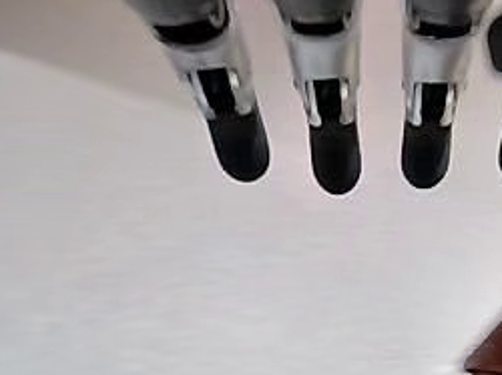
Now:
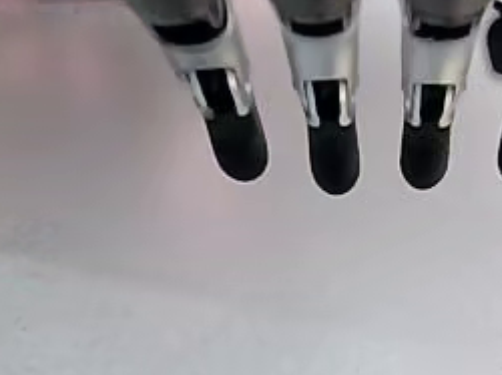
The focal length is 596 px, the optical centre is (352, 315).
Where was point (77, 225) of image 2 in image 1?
hidden
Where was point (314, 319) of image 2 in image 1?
[448, 191]
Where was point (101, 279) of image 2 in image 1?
hidden
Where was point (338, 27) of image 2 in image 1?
on the gripper
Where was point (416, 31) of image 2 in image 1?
on the gripper
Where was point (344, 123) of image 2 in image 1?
on the gripper
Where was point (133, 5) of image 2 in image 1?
on the gripper
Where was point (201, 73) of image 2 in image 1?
on the gripper
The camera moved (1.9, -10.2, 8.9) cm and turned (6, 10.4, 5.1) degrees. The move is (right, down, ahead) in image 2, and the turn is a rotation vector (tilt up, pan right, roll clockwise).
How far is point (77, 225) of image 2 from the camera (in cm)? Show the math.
Same point in image 1: hidden, so can't triangulate
Estimated depth: about 85.0 cm
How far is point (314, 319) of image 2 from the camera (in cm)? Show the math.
Same point in image 1: (448, 191)
Lens distortion: small
Without the rotation = (448, 191) rotated by (-6, -10.4, -5.1) degrees = (330, 253)
Shift in y = 253 - 319 = -66 px
Pixels from centre = 253 - 315 = -62 px
Depth = (focal length * move down - pixels from centre * move ahead) / shift = (596 * (-10.2) - (-62) * 8.9) / (-66) = (-6079.2 - (-551.8)) / (-66) = -5527.4 / (-66) = 83.7 cm
